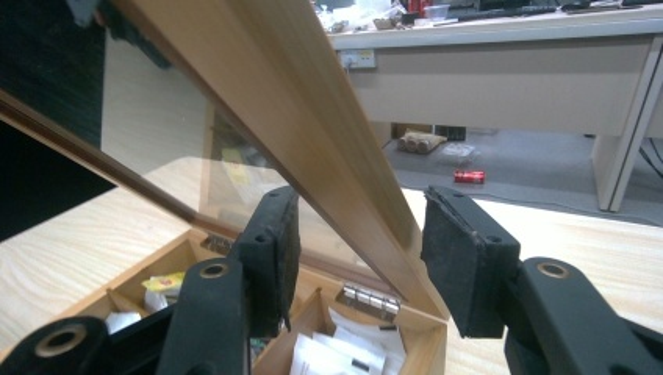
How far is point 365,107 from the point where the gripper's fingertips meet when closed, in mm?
1590

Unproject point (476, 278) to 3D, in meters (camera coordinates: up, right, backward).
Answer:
(-0.019, 0.031, -0.072)

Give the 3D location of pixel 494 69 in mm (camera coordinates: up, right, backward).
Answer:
(458, 635, -1310)

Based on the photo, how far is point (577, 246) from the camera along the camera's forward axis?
1.089ft

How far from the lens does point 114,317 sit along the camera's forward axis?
0.230 metres

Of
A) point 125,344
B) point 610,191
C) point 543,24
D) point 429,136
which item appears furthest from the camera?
point 429,136

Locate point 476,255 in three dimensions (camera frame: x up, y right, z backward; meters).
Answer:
(-0.014, 0.030, -0.071)

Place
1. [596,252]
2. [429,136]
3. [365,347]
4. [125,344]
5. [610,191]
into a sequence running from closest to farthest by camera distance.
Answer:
[125,344] < [365,347] < [596,252] < [610,191] < [429,136]

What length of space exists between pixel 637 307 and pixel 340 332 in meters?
0.239

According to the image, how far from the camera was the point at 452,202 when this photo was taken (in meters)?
0.089

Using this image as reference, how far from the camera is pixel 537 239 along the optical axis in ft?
1.136

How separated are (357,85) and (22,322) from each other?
4.852 feet

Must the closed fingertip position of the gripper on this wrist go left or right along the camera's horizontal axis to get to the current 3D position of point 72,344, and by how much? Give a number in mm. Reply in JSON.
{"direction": "left", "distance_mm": 48}

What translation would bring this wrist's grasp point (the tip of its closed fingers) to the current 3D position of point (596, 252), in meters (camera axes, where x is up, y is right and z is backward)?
(-0.055, 0.245, -0.210)

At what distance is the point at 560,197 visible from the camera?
144.1cm

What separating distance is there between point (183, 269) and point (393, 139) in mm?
1978

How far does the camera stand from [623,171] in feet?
4.114

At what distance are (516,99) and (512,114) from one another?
0.066 metres

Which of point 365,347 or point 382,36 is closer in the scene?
point 365,347

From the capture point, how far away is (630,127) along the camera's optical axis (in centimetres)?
118.4

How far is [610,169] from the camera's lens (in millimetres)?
1284

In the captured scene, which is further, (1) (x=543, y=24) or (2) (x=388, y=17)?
(2) (x=388, y=17)

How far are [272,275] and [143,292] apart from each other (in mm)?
232

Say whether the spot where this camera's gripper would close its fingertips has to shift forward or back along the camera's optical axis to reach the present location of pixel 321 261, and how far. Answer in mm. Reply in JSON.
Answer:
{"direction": "forward", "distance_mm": 115}

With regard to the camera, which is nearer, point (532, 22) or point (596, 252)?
point (596, 252)

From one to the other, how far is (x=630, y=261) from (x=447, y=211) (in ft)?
1.097

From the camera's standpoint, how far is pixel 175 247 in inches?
11.06
